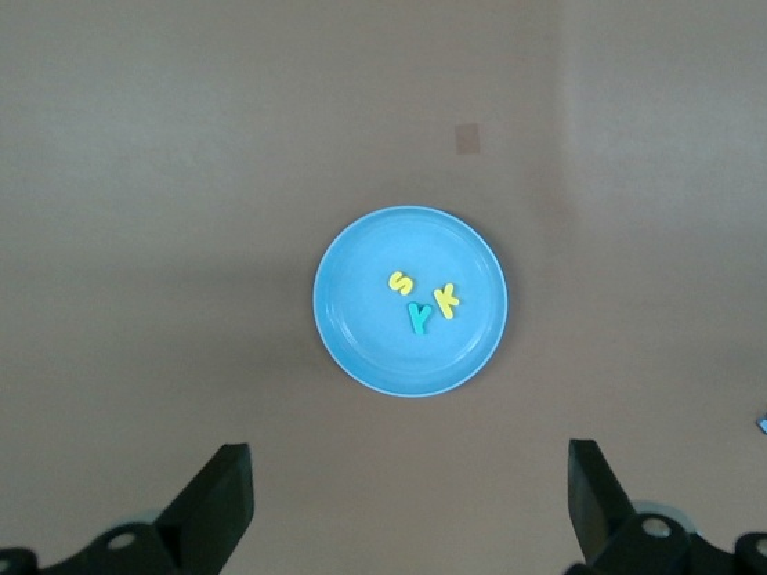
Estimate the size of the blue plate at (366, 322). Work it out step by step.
Physical span ≈ 19.7 cm
Opposite edges: (314, 301), (506, 301)
Apparent span = 506 - 314 = 192 px
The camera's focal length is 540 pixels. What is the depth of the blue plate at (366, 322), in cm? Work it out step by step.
Depth = focal length · physical span / apparent span = 540 · 19.7 / 192 = 55.4 cm
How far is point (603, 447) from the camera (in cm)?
57.5
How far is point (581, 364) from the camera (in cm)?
56.7
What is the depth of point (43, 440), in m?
0.604
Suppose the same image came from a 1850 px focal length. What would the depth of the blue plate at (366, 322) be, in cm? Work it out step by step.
Depth = focal length · physical span / apparent span = 1850 · 19.7 / 192 = 189.8 cm
